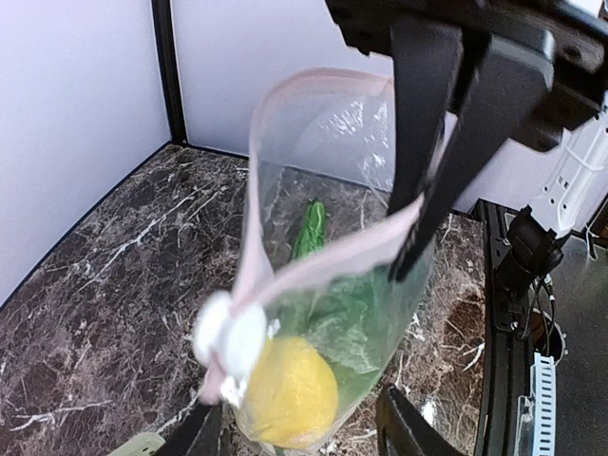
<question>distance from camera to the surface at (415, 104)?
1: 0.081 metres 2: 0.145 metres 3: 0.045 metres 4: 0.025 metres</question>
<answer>1</answer>
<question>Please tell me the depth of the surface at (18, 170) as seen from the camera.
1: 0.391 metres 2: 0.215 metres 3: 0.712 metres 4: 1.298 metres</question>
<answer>1</answer>
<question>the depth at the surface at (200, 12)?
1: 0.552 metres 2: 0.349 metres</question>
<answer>1</answer>
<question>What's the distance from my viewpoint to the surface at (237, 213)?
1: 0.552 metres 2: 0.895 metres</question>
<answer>1</answer>
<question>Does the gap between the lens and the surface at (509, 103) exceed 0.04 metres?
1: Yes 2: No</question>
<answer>1</answer>
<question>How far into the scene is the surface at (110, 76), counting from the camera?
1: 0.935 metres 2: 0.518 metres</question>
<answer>2</answer>
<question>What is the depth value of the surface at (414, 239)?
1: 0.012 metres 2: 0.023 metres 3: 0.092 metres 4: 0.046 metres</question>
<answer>3</answer>
